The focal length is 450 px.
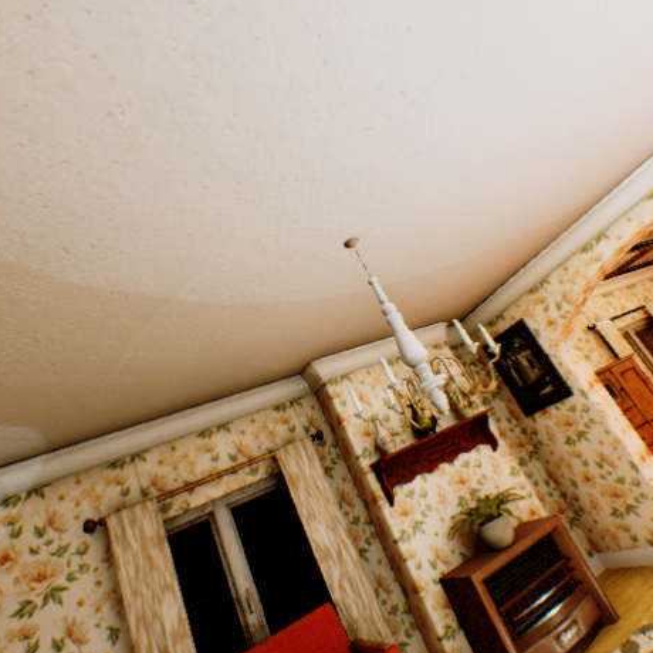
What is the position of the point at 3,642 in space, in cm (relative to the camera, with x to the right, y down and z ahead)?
(-231, 224, 340)

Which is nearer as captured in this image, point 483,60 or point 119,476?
point 483,60

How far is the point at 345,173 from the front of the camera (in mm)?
2269

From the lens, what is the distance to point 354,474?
4790mm

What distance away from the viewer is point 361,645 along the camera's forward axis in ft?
12.0

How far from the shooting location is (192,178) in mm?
1858

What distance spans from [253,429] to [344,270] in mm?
2251

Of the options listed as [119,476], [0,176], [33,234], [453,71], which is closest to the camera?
[0,176]

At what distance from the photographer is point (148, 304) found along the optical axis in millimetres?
2571

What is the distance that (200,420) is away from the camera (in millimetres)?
4550

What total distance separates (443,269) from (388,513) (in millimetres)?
2368

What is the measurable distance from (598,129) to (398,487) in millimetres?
3520

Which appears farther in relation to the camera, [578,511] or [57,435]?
[578,511]

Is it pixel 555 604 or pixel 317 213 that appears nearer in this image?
pixel 317 213

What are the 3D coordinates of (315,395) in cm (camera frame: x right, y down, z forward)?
(-12, 75, 515)

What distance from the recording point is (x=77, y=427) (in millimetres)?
3751

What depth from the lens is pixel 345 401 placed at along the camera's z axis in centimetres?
488

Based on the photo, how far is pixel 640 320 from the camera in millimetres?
8084

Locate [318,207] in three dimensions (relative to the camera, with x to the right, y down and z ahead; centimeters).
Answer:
(-4, -65, 244)

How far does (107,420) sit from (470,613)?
348 cm

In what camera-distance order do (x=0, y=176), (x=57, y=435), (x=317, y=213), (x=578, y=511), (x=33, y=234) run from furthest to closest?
(x=578, y=511), (x=57, y=435), (x=317, y=213), (x=33, y=234), (x=0, y=176)

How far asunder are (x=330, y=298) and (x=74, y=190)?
2195mm

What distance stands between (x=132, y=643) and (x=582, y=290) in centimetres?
515
